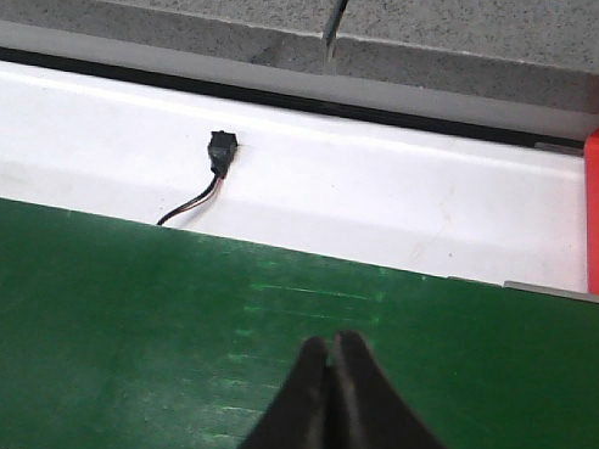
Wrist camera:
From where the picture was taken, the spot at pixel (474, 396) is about 320 millimetres away.
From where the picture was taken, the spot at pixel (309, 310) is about 352 millimetres away.
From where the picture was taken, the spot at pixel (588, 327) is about 336 millimetres away.
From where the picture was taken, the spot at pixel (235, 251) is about 376 millimetres away.
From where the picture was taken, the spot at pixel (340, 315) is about 349 millimetres away.
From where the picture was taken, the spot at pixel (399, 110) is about 512 millimetres away.
